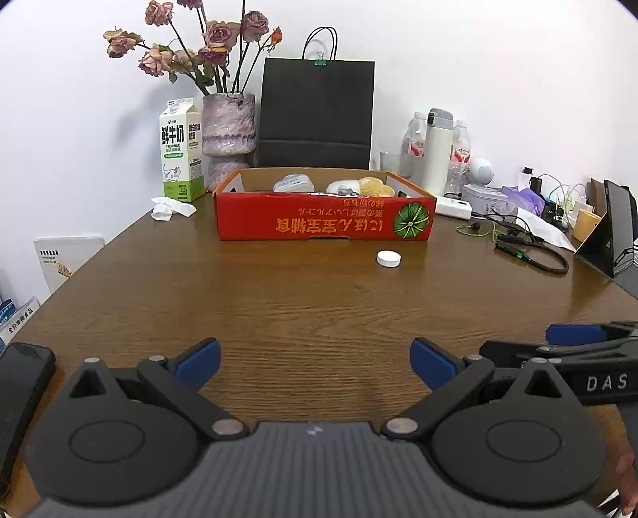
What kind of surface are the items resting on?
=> They are resting on a dark brown table with a wood grain.
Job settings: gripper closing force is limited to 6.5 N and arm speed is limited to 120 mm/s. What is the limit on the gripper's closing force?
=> 6.5 N
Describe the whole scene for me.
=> A brown table stands against a plain white wall, with an open red box, a vase of dried-looking flowers, a carton, a black bag, bottles and tangled cables along its far side. A small white cap sits alone in front of the box. Dark gripper parts with blue pads fill the lower part of the view.
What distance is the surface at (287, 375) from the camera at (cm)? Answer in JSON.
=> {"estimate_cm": 20.8}
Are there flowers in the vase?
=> Yes, there are pinkish-purple flowers in the vase.
